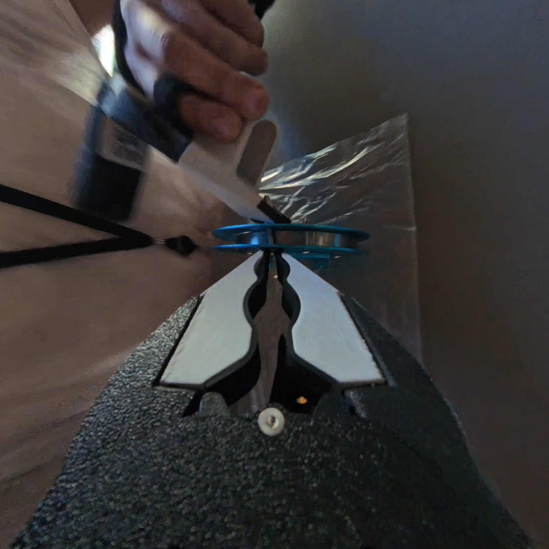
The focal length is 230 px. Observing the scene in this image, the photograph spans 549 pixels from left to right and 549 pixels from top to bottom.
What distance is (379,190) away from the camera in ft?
0.681

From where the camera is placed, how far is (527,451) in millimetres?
152

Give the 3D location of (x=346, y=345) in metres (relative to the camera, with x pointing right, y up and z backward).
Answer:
(0.023, -0.023, -0.074)

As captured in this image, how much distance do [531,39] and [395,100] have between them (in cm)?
8.2

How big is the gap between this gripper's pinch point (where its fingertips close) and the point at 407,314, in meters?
0.128

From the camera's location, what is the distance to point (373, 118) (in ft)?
0.696

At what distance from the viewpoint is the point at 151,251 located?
0.297 m

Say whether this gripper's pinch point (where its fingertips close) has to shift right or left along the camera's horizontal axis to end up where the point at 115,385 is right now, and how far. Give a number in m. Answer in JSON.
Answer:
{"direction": "left", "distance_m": 0.043}

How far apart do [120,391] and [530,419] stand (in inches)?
9.35

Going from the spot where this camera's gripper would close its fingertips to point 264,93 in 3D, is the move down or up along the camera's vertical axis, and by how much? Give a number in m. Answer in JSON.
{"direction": "up", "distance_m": 0.084}

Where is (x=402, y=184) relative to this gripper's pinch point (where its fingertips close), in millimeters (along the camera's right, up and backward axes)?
(110, 62, -45)

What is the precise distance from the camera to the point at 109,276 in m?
0.266

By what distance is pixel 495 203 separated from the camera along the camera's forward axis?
0.164 m

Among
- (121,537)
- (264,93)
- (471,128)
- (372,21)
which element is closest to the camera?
(121,537)

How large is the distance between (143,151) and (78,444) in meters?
0.225

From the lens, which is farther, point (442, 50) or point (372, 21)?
point (372, 21)

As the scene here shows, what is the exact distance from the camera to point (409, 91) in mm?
197

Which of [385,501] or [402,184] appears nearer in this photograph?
[385,501]

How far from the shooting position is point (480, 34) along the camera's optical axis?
0.172 meters

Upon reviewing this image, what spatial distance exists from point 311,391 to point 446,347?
16.2 cm

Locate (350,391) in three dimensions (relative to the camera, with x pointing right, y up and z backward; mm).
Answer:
(20, -31, -62)

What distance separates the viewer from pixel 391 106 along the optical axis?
20.4cm

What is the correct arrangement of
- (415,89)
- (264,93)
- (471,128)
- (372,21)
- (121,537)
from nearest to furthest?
(121,537), (264,93), (471,128), (415,89), (372,21)

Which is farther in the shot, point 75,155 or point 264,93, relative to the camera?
point 75,155

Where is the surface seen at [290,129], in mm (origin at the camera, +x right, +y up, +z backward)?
(19, 164, -262)

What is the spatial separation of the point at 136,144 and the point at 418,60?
24.9 centimetres

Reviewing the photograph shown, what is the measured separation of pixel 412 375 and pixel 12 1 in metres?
0.387
